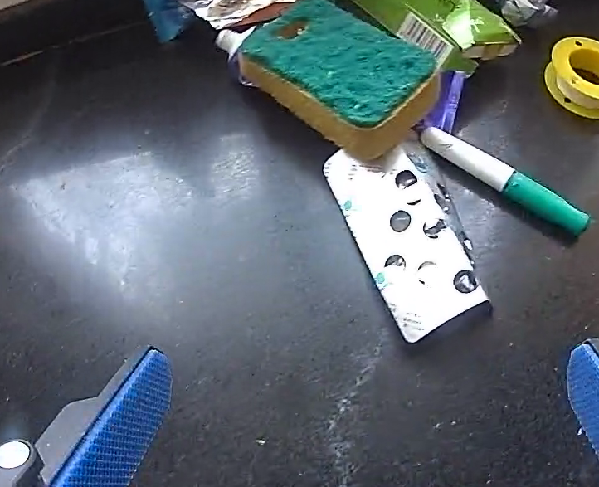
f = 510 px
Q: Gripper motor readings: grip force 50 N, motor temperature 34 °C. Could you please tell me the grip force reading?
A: 50 N
Q: How far away from the viewer does the green packet at 429,4 sit?
A: about 11.1in
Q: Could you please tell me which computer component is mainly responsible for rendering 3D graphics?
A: The graphics processing unit (GPU)
Q: Compute the depth of the marker at 508,184 in camera coordinates.
A: about 9.4in
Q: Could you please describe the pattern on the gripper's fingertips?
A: The fingertips have a fine, grid-like texture.
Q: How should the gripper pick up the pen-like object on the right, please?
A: Grip gently across its barrel, near the middle.
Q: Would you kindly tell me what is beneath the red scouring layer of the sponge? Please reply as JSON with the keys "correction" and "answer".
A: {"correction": "The scouring layer is green, not red.", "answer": "a yellowish-tan foam layer"}
